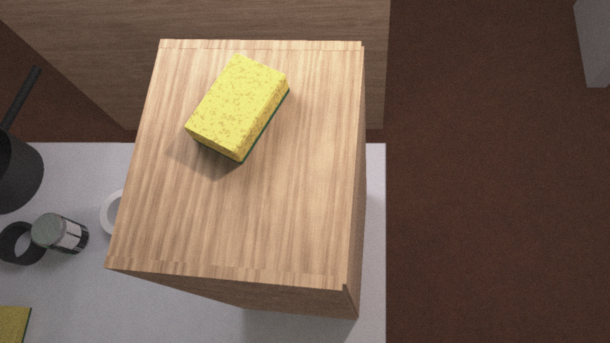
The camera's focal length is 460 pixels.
What depth would a depth sensor at the camera report for the sponge seen at (238, 107)?
Options: 47.8cm | 5.2cm | 22.9cm | 10.9cm
=> 47.8cm
Compare the can seen at (60, 234) with the spot at (437, 324): which one is closer to the camera?
Options: the spot at (437, 324) | the can seen at (60, 234)
=> the can seen at (60, 234)
How far is the spot at (399, 214) away from the can seen at (60, 234)?
Options: 201.6cm | 111.3cm
=> 111.3cm
Is distance camera to the spot at (18, 132) smaller than 500cm?
Options: No | Yes
=> Yes
How much distance separates the camera from the spot at (487, 60)?
Options: 65.6cm | 185.6cm | 110.3cm
=> 185.6cm
What's the distance to the spot at (220, 143) from the camera position?
Options: 25.6cm | 46.6cm | 154.6cm | 84.9cm
=> 46.6cm
